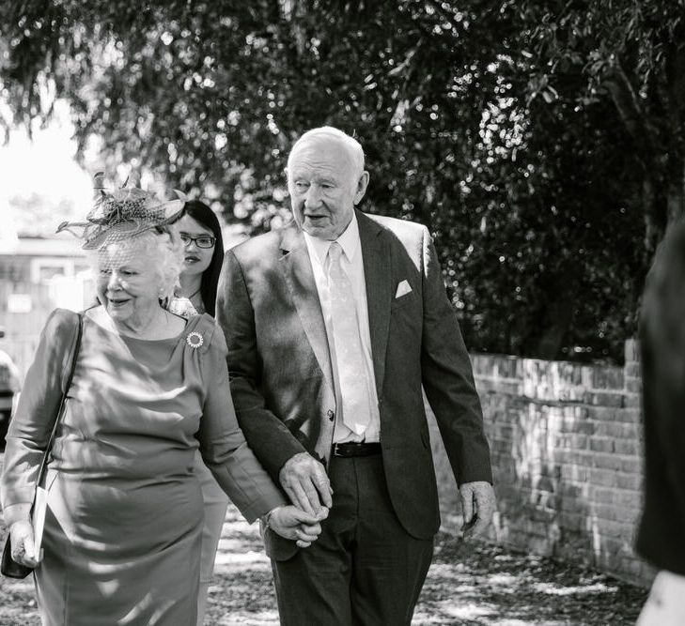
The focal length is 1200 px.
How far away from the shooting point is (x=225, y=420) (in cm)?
388

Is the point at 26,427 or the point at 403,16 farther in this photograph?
the point at 403,16

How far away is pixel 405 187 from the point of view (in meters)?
9.32

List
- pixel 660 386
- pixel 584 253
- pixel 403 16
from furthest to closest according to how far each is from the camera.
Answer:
pixel 584 253, pixel 403 16, pixel 660 386

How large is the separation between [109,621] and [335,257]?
1422 mm

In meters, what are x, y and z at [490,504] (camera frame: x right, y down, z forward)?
(0.51, 0.65, 4.11)

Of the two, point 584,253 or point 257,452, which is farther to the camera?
point 584,253

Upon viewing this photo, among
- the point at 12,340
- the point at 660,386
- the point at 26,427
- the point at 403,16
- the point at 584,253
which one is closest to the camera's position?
the point at 660,386

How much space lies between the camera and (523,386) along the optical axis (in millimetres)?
8789

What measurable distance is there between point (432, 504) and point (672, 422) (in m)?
2.78

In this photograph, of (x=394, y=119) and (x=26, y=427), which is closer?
(x=26, y=427)

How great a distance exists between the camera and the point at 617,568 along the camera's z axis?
7.73 m

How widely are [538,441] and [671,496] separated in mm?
7174

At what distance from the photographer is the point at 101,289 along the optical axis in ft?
12.3

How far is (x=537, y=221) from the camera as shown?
9.52m

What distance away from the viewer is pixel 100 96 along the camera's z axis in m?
13.2

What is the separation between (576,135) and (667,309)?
775 centimetres

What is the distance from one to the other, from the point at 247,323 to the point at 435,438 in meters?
6.24

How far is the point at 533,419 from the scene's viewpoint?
870 cm

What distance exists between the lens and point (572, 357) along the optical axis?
12.3m

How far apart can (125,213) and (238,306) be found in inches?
21.0

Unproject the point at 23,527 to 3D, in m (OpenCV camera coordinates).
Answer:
(-0.94, 0.63, 3.53)

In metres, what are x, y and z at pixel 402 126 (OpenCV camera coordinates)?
(0.43, -1.35, 8.65)
